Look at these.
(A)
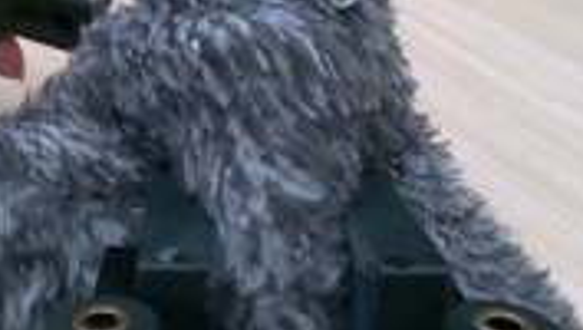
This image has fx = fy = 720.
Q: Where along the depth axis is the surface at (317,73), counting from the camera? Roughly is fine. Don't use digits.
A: three inches
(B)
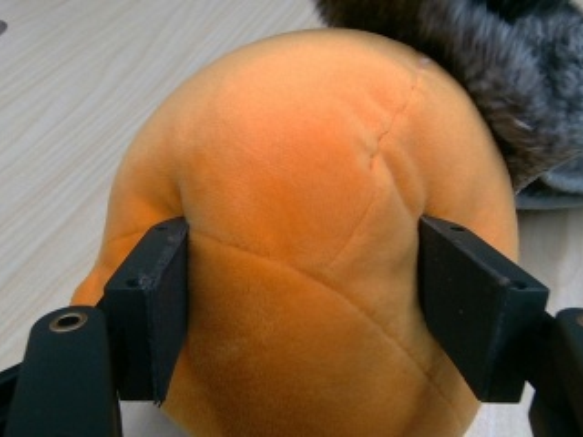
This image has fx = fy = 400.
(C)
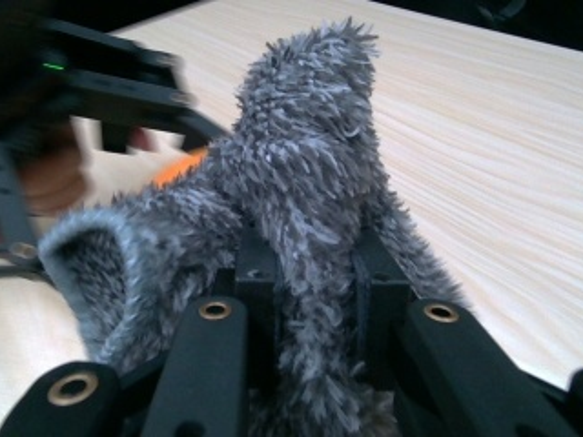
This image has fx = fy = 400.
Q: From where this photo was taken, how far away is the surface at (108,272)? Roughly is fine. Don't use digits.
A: four inches
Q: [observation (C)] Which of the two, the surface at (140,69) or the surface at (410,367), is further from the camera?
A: the surface at (140,69)
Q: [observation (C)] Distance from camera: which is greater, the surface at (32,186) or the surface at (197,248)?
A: the surface at (32,186)
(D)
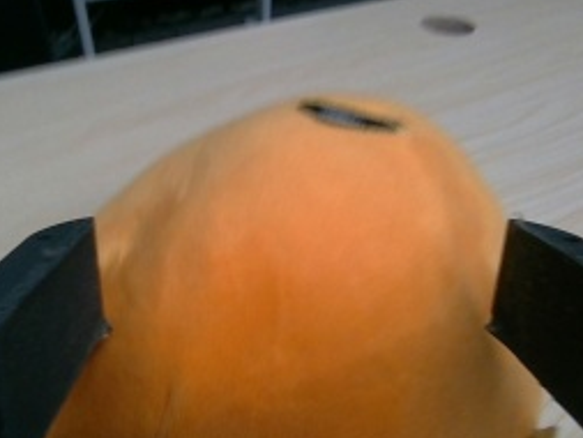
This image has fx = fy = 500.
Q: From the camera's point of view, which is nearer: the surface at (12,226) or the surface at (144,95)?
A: the surface at (12,226)
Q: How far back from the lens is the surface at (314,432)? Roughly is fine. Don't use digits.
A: three inches
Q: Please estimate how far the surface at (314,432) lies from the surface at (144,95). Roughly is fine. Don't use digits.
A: twelve inches
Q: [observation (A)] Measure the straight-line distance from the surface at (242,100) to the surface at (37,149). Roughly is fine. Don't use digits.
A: one inch
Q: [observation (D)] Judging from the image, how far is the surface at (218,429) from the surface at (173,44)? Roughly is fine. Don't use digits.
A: sixteen inches
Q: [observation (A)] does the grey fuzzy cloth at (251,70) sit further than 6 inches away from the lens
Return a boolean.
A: false
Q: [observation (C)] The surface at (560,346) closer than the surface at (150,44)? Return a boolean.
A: true
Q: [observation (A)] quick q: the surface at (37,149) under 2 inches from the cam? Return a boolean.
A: false
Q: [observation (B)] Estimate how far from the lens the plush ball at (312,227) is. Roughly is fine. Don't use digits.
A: three inches
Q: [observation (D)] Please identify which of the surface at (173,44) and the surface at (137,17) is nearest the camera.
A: the surface at (173,44)
